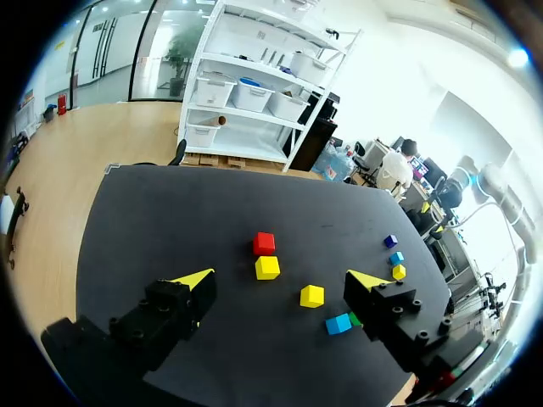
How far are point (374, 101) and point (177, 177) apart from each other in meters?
2.89

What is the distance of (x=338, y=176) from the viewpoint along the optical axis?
7.326 ft

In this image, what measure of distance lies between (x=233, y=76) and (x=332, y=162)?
1.56 m

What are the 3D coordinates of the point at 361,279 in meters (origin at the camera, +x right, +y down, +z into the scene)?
(0.047, 0.041, 0.089)

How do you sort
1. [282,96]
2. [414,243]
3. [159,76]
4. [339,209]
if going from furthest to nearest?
[159,76]
[282,96]
[414,243]
[339,209]

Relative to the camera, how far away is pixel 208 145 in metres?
1.41

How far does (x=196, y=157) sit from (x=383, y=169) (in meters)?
2.14

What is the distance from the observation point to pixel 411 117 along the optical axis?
94.49 inches

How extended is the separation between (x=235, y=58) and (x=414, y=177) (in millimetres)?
2765

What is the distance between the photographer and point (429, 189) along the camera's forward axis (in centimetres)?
203.0

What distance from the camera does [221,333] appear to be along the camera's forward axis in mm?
193

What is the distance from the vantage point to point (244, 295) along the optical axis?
24.8 centimetres

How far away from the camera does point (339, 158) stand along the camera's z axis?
2.11 m

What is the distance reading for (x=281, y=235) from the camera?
363mm

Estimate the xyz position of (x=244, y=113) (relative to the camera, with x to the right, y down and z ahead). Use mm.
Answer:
(-279, -754, 1267)

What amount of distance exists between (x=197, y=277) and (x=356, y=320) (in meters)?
0.32

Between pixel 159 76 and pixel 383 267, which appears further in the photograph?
pixel 159 76

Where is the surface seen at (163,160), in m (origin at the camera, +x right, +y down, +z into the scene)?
(-1.086, -0.438, 1.372)

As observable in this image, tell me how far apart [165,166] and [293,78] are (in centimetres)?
132.0

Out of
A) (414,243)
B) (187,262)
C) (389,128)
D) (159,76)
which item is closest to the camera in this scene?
(187,262)

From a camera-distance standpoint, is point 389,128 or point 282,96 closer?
point 282,96

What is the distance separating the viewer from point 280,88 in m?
1.63

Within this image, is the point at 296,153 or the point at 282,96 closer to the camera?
the point at 282,96
